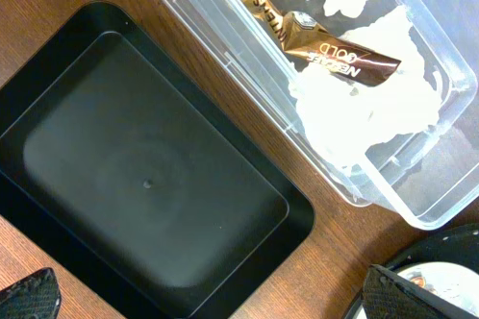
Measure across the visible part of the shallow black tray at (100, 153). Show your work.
Actual span ≈ 27.6 cm
Edge pixels: (17, 72), (245, 298)
Apparent span = √((245 - 17)² + (298 - 72)²) = 321 px
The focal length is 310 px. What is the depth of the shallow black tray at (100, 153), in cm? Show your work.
Depth = focal length × actual span / apparent span = 310 × 27.6 / 321 = 26.7 cm
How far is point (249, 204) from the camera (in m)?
0.315
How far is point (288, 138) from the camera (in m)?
0.314
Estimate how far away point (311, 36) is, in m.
0.275
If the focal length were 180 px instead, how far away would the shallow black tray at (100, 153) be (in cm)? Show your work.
Depth = focal length × actual span / apparent span = 180 × 27.6 / 321 = 15.5 cm
